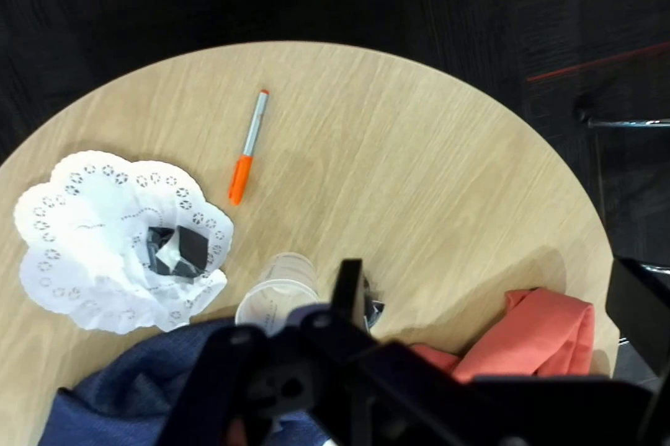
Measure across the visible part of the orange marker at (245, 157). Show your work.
Physical span ≈ 13.9 cm
Edge pixels: (232, 204), (265, 90)
Span in the image = √((265 − 232)² + (204 − 90)²) = 119 px
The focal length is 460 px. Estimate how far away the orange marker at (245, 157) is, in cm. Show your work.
Distance = focal length × physical span / span in the image = 460 × 13.9 / 119 = 53.7 cm
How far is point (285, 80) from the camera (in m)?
0.512
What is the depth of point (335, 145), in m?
0.546
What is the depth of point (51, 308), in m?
0.527
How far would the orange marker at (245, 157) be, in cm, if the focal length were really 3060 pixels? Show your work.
Distance = focal length × physical span / span in the image = 3060 × 13.9 / 119 = 357.4 cm
